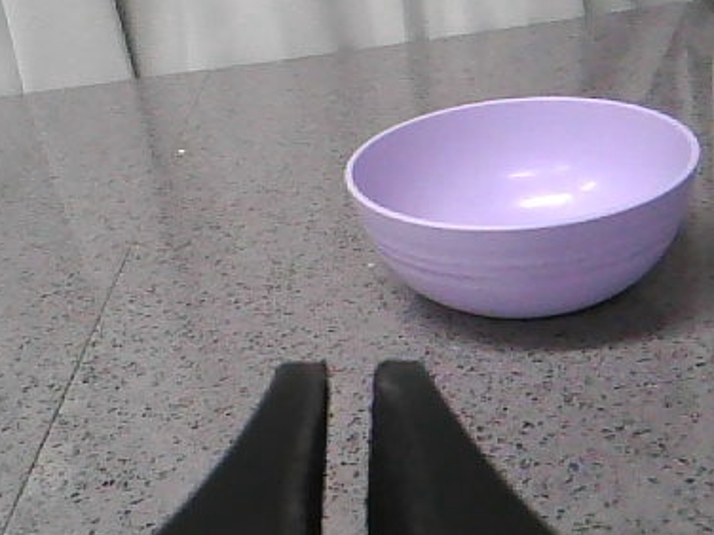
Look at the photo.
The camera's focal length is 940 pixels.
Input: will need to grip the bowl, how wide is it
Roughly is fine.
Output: 12 cm
